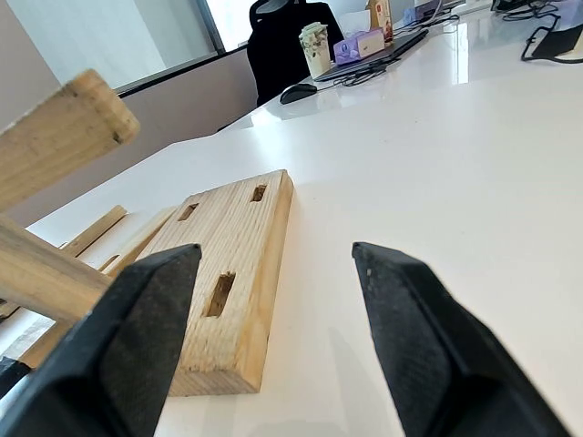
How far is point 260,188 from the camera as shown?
287 millimetres

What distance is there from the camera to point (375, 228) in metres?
0.207

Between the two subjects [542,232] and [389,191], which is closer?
[542,232]

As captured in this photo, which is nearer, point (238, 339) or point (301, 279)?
point (238, 339)

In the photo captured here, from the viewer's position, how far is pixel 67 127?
9.4cm

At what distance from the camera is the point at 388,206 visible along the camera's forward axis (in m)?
0.225

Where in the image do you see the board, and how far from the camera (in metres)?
[232, 274], 0.180 metres

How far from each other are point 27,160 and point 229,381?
4.85 inches

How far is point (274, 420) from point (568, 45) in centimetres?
59.7

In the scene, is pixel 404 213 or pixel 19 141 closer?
pixel 19 141

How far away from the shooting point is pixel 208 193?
32.0cm

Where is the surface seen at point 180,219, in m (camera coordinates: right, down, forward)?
(-0.107, -0.015, 0.290)

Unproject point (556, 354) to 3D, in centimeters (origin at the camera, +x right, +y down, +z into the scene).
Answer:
(10.7, 4.7, 10.7)

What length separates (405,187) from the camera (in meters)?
0.238

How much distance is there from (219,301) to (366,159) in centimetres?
22.8

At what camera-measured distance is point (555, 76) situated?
1.030ft

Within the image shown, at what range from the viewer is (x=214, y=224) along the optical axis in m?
0.250

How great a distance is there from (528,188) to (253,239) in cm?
19.1
